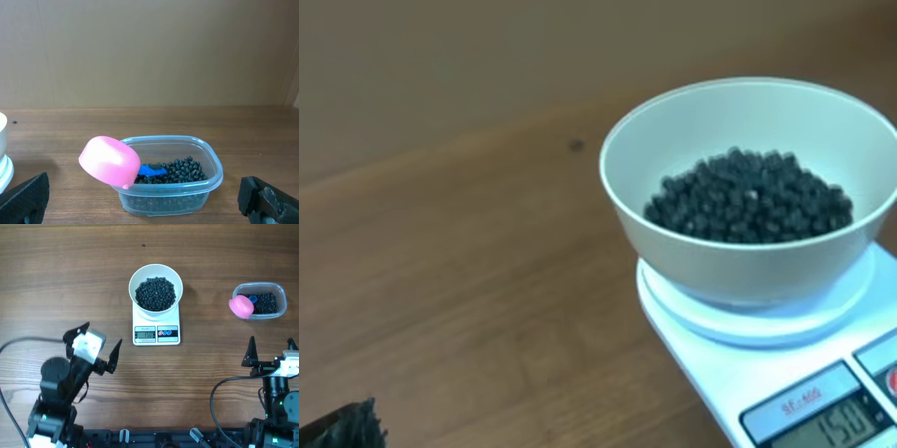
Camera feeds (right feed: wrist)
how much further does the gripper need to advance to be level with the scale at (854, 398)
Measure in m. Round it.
0.15 metres

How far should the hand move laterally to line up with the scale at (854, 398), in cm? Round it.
Right: 10 centimetres

